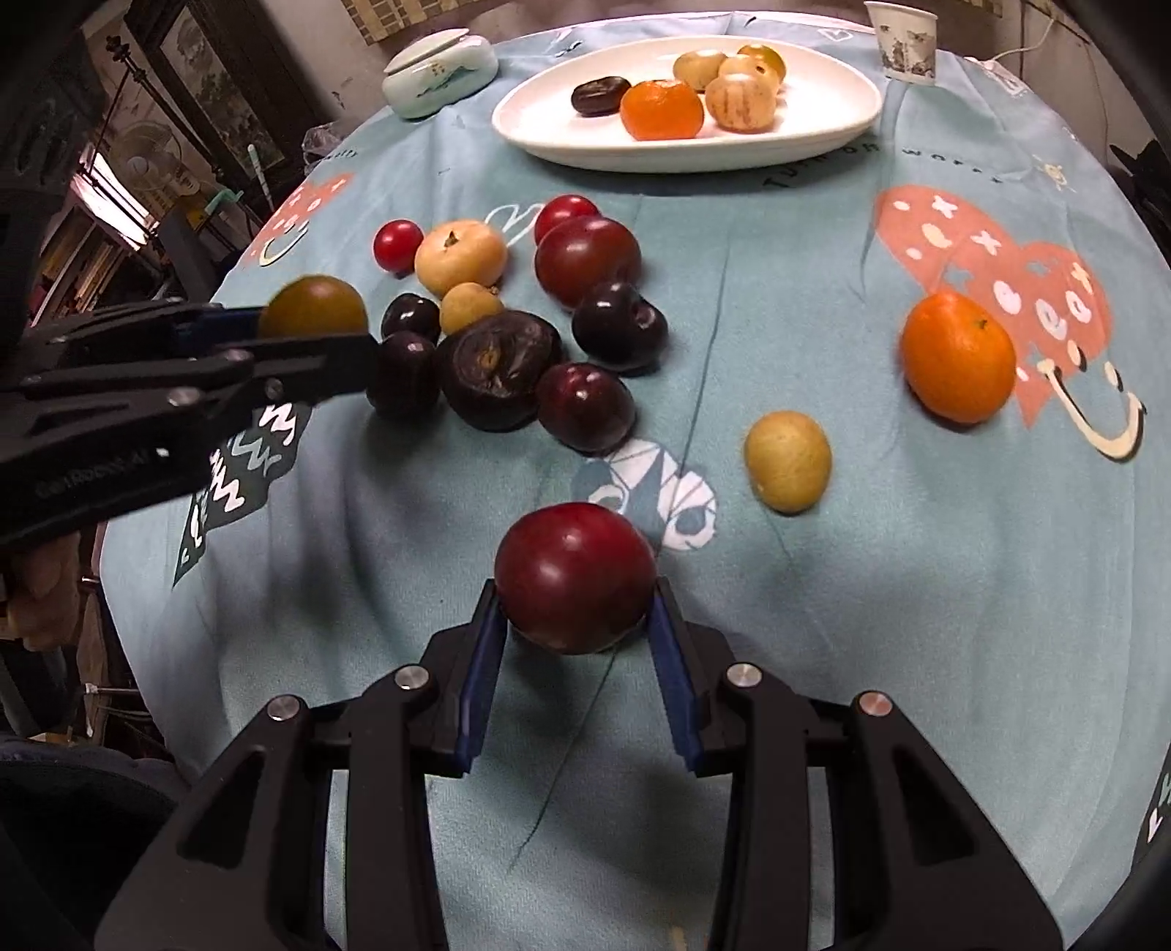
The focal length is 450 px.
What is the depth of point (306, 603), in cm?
15.6
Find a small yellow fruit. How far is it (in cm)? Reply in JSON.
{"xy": [787, 460], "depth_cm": 10.9}
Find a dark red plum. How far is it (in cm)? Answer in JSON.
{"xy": [575, 577], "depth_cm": 9.7}
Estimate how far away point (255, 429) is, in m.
0.210
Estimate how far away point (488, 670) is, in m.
0.090
